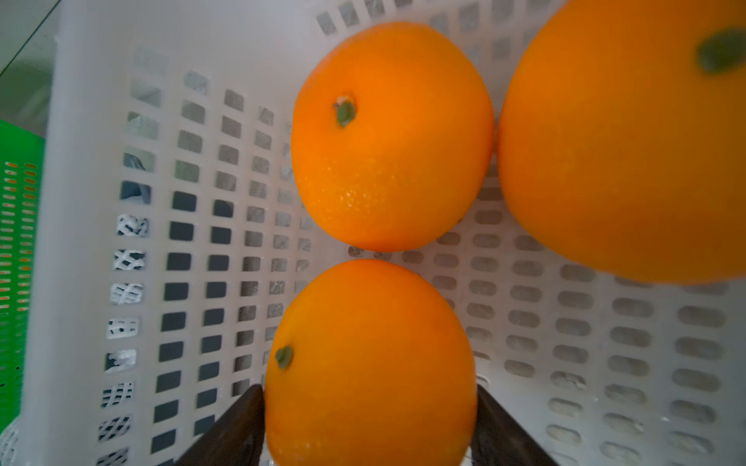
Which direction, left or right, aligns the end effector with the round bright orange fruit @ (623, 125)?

Right

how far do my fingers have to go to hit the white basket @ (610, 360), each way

Right by 8.8 cm, then up by 1.2 cm, then forward by 0.5 cm

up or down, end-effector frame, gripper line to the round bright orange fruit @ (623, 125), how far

Up by 8.5 cm

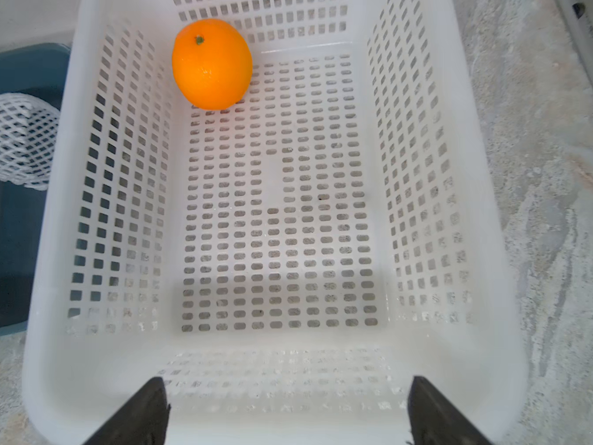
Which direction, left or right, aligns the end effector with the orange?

Left

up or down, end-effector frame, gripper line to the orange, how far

Up by 8.9 cm

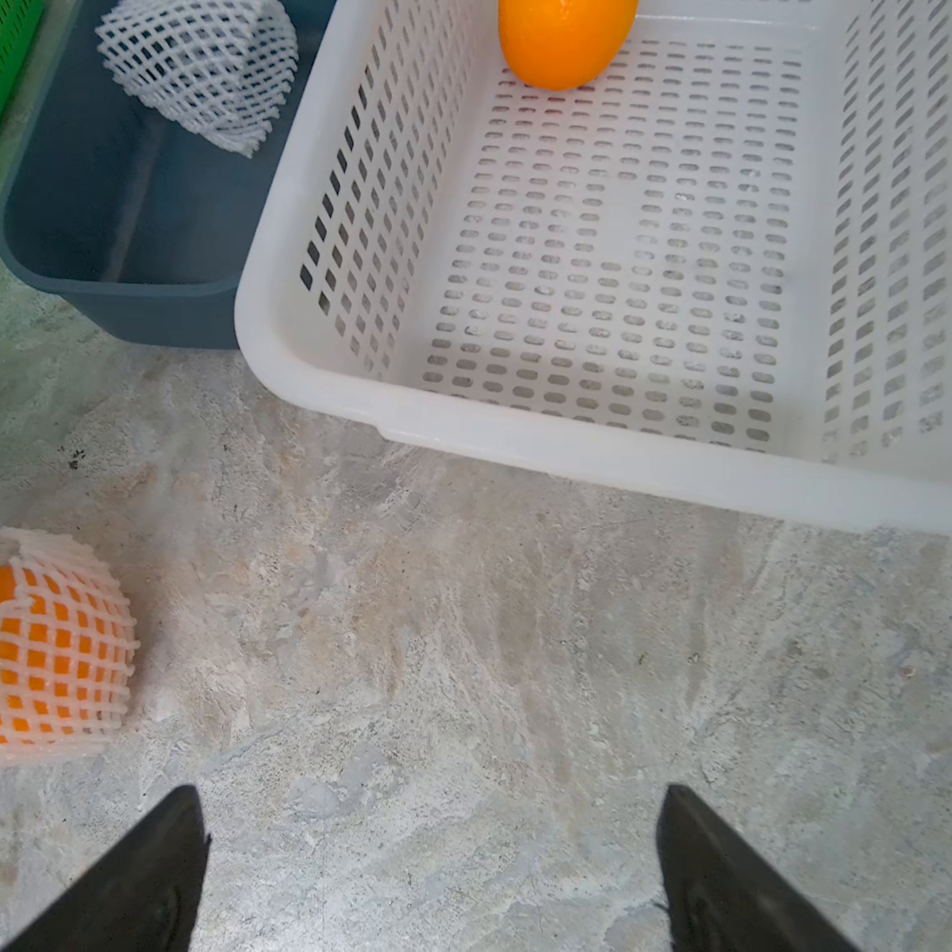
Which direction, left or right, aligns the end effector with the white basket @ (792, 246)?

Right

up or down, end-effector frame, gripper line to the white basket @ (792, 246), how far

Up by 7.5 cm

